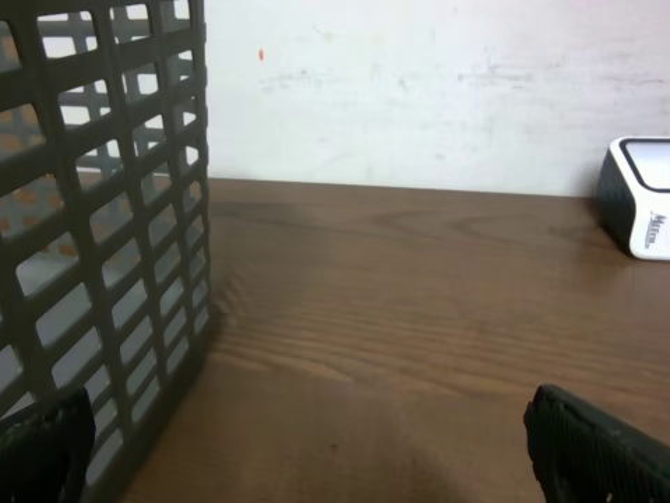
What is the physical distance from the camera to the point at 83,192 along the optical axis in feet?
0.53

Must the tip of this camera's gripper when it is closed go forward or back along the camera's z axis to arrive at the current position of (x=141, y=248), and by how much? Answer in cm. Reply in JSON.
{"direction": "forward", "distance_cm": 11.4}

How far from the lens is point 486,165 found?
0.59 metres

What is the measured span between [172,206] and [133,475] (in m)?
0.16

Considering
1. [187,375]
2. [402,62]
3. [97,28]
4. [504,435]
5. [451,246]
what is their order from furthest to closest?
[402,62] → [451,246] → [187,375] → [504,435] → [97,28]

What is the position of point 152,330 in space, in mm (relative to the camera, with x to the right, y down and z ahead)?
(-97, 42, 235)

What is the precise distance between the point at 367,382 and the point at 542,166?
0.40 metres

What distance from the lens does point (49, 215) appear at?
0.486 feet

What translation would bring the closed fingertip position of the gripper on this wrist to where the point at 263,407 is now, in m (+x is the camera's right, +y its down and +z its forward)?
(-0.042, 0.073, 0.212)

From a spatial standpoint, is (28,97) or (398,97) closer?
(28,97)

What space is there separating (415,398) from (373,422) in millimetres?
36

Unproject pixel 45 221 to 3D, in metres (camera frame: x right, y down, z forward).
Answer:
(-0.097, -0.010, 0.144)

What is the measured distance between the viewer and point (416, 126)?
1.893ft

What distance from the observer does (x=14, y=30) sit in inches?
4.77

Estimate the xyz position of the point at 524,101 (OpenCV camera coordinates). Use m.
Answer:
(0.221, -0.177, 0.546)

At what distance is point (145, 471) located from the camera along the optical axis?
0.868 ft

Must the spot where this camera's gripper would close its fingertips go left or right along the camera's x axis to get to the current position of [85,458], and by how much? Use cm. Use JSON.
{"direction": "left", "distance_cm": 4.5}

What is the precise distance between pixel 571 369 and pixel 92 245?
0.33 metres

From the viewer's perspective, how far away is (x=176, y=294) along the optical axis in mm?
257

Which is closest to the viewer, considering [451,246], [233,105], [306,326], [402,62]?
[306,326]

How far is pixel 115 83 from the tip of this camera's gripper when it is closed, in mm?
147

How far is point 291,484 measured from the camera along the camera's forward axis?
0.26m

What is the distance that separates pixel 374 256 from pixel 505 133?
0.24 m

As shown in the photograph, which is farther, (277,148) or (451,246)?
(277,148)

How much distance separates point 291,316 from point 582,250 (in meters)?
0.31

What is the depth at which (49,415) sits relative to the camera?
7.9 centimetres
